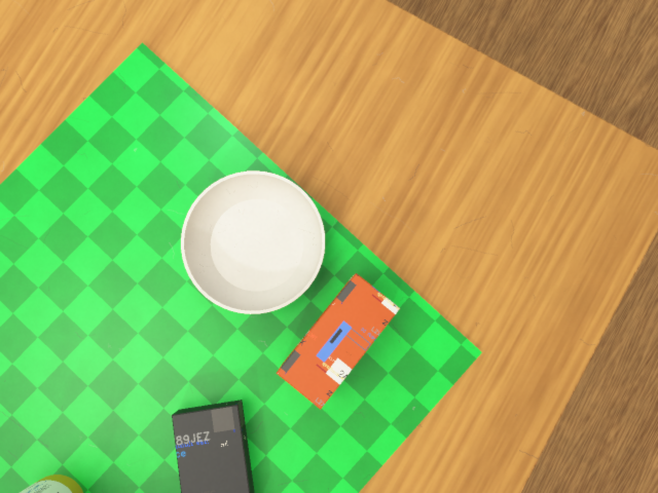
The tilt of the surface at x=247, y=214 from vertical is 90 degrees.
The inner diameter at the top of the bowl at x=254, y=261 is 11.0 cm.
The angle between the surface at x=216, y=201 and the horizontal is 54 degrees.
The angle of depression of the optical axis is 85 degrees.
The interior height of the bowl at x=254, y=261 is 2.6 cm.
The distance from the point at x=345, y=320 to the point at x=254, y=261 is 10.4 cm.
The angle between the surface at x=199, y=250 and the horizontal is 51 degrees.
